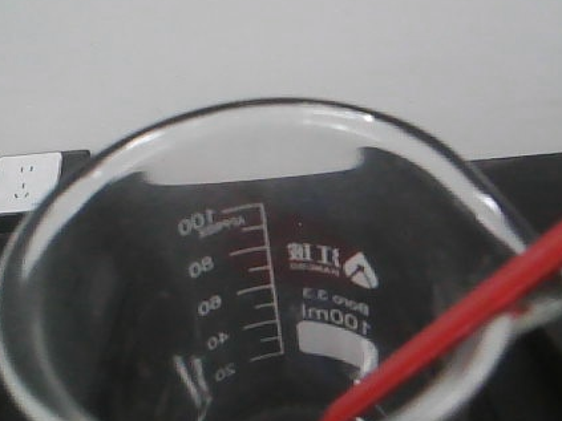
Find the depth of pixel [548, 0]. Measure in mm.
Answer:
791 mm.
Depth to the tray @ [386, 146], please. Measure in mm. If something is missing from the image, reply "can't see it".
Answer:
can't see it
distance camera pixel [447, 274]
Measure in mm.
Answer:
112 mm.
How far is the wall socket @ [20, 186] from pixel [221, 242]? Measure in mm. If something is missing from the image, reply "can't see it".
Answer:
806 mm.
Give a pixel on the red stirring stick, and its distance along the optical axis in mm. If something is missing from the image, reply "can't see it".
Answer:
[521, 272], 86 mm
